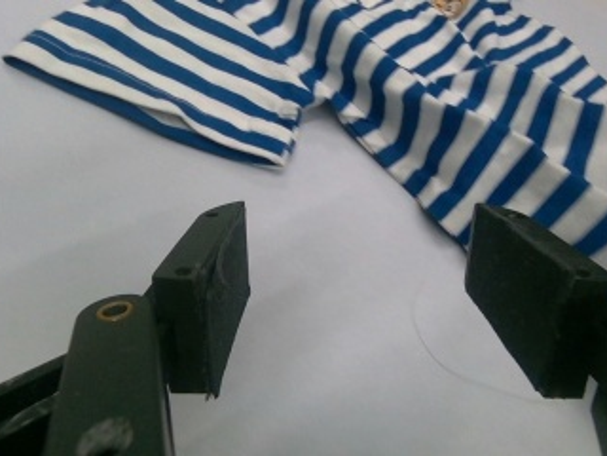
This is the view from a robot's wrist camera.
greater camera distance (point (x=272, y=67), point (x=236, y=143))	point (x=272, y=67)
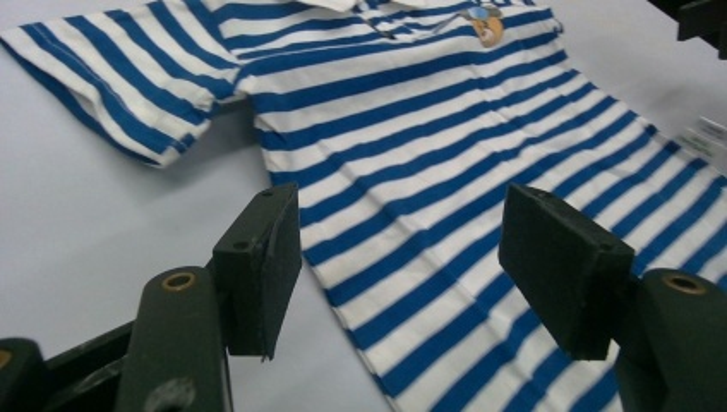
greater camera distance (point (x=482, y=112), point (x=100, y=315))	point (x=482, y=112)
